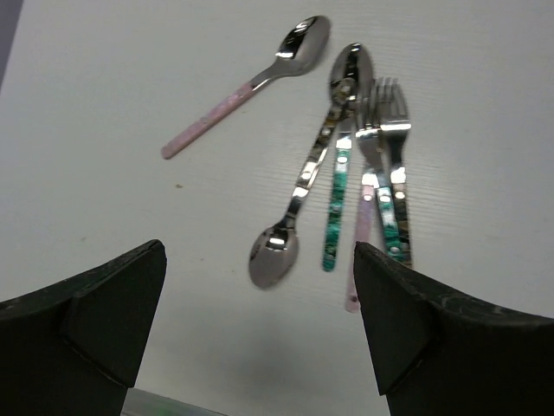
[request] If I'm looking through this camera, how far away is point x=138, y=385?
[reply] roughly 0.334 meters
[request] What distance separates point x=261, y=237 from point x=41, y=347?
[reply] roughly 0.250 meters
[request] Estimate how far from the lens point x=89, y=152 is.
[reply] roughly 0.373 meters
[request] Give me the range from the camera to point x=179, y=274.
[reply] roughly 0.340 meters
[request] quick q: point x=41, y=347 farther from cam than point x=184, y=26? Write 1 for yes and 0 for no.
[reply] 0
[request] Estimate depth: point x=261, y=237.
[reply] roughly 0.317 meters
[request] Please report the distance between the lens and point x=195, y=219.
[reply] roughly 0.344 meters
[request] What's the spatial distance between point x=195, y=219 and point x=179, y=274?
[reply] roughly 0.057 meters
